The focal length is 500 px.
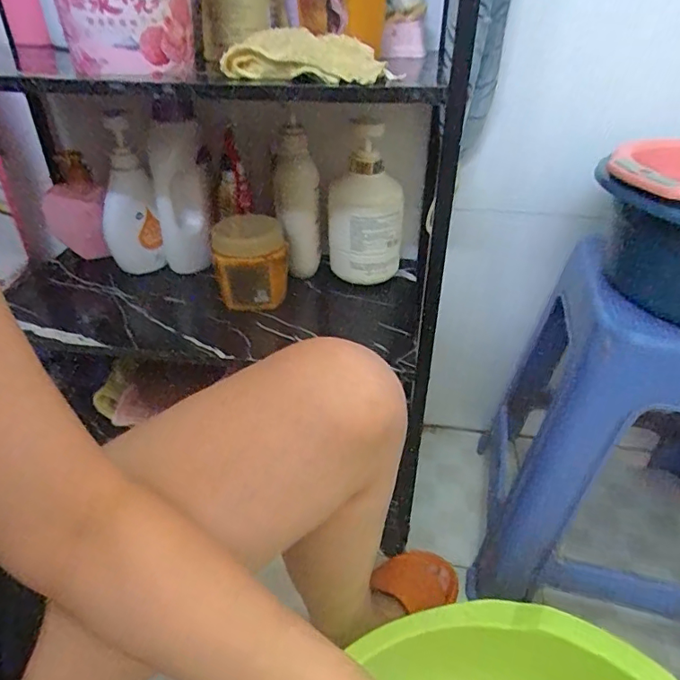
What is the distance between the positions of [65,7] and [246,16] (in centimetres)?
17.0

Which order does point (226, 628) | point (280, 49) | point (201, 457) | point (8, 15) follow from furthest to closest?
point (8, 15), point (280, 49), point (201, 457), point (226, 628)

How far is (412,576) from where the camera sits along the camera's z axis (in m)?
0.71

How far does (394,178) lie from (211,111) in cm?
25.7

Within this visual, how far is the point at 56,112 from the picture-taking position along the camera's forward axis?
692mm

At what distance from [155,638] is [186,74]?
0.48m

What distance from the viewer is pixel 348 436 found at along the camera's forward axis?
340 mm

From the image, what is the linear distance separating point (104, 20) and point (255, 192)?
275 mm

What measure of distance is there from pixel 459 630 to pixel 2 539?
1.443ft

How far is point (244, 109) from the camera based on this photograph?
636 mm

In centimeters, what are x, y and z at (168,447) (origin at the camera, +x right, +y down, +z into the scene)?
(-12.2, 7.6, 35.5)

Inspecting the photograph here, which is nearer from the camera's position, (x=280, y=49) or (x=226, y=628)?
(x=226, y=628)

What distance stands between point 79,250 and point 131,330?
21.6 cm

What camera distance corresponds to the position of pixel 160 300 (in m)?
0.69

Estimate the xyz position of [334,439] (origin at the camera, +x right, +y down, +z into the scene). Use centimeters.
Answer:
(-0.4, 6.7, 33.6)

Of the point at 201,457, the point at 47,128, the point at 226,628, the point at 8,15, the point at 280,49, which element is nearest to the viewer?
the point at 226,628

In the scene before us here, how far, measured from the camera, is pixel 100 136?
660 millimetres

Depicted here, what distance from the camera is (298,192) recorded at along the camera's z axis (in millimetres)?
683

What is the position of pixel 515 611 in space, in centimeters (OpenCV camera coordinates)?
(18.3, 28.3, 52.2)

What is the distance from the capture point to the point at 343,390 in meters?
0.34

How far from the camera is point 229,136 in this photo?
2.101ft

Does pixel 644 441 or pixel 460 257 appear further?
pixel 644 441

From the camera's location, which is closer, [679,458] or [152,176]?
[152,176]
